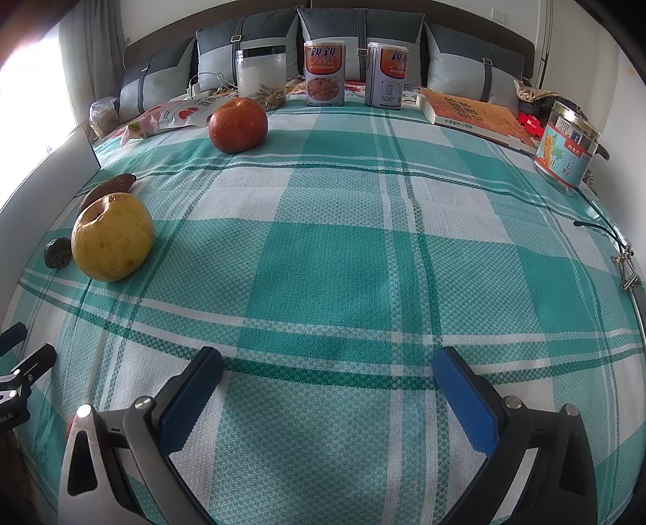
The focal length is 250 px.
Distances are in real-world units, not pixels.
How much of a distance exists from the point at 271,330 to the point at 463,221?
0.505ft

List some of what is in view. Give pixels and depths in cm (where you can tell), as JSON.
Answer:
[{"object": "tin", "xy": [567, 148]}, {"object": "pear", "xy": [113, 236]}, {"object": "clear jar", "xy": [261, 79]}, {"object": "book", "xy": [477, 115], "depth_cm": 29.8}]

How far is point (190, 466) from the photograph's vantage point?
0.075 m

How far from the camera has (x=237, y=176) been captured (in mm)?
200

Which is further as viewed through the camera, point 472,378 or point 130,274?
point 130,274

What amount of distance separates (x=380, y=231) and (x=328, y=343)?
8.2 cm

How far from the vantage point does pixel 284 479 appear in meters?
0.076

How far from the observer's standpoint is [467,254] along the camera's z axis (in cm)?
14.7

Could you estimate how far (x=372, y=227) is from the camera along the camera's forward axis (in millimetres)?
159

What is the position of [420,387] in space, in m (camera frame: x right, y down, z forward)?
(0.042, 0.050, 0.100)

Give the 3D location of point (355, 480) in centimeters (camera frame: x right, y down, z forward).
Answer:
(1.1, 8.2, 7.6)

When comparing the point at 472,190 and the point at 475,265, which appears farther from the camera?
the point at 472,190

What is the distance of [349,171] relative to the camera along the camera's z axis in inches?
7.92

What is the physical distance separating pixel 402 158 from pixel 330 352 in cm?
20.3

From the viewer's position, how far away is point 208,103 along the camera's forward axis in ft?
1.129

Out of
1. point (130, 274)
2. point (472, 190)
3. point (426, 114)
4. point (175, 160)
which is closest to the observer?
point (130, 274)

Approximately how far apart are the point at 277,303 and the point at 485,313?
11.7 centimetres

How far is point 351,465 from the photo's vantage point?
0.263 ft
